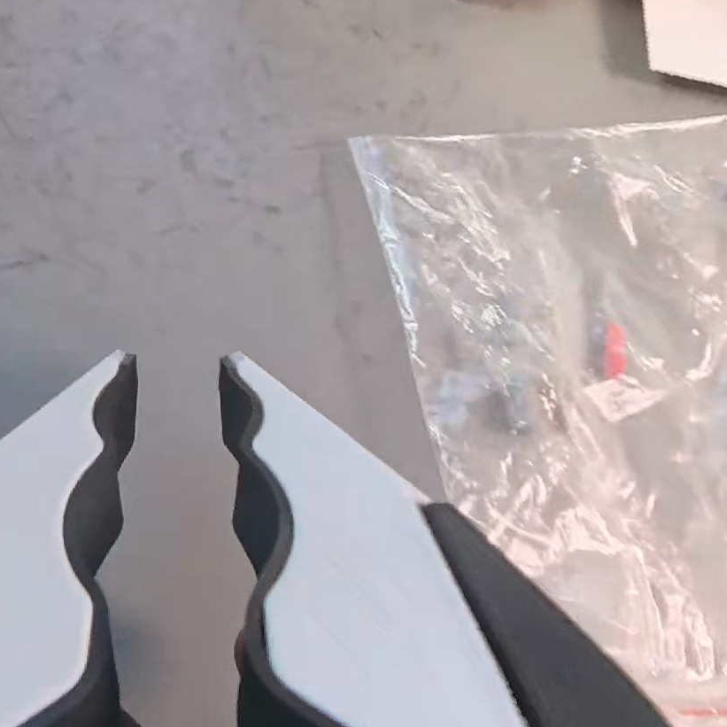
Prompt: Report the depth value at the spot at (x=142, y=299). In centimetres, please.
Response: roughly 17.8 centimetres

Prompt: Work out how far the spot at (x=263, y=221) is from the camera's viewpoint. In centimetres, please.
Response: roughly 20.0 centimetres

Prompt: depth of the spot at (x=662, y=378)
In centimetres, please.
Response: roughly 23.3 centimetres

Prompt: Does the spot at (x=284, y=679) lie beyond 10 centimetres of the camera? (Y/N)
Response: N

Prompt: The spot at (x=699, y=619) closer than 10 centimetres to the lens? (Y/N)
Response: N

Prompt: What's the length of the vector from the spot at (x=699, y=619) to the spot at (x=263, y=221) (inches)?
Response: roughly 6.1 inches

